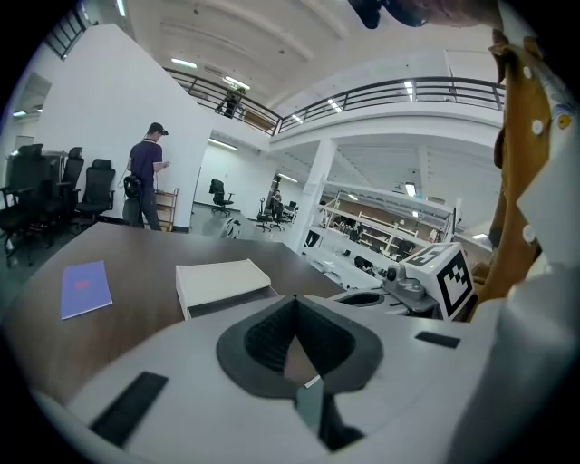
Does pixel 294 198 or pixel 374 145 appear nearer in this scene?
pixel 374 145

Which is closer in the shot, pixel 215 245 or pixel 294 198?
pixel 215 245

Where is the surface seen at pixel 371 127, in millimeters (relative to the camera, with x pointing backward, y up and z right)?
(-1669, 1631, 1255)

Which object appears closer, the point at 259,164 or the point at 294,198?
the point at 259,164

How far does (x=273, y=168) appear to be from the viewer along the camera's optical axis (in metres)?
5.83

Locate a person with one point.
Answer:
(145, 186)

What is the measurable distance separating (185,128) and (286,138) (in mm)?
2583

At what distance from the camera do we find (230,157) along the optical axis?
4.70 meters

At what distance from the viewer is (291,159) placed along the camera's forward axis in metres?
5.20

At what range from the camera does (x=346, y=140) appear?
2153 mm

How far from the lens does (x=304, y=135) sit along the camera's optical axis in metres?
2.86

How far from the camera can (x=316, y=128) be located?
8.277 ft

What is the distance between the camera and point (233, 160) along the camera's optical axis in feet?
15.78

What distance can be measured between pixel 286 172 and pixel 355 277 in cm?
535.2

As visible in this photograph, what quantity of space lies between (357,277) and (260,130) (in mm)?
5312

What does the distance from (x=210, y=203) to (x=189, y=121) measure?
11.851ft

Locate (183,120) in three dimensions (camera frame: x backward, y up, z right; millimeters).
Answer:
(-1617, 1917, -1885)

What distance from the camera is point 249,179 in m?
5.45
